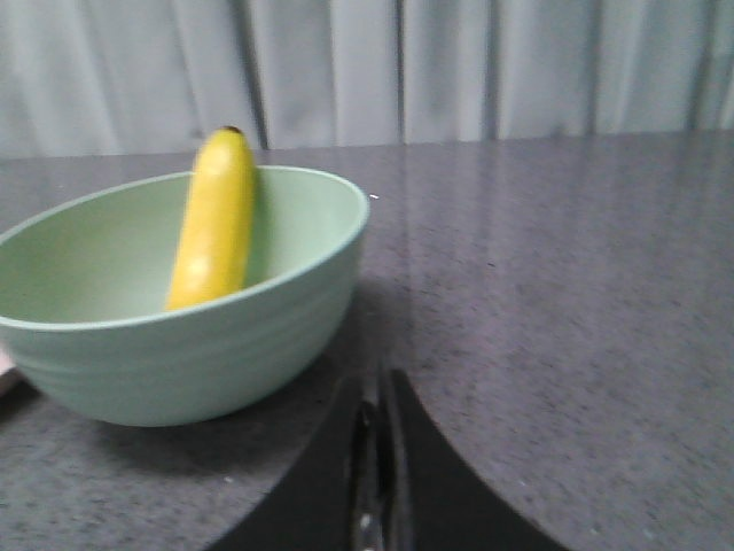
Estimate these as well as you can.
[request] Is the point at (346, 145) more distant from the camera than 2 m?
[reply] No.
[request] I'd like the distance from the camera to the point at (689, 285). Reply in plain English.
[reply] The scene depth at the point at (689, 285) is 0.382 m.
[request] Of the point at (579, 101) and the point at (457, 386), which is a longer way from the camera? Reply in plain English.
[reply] Of the point at (579, 101) and the point at (457, 386), the camera is farther from the point at (579, 101).
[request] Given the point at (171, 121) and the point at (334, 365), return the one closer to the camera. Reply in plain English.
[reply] Looking at the point at (171, 121) and the point at (334, 365), what sits nearer the lens is the point at (334, 365).
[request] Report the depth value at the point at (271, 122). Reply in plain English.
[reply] The scene depth at the point at (271, 122) is 0.780 m.
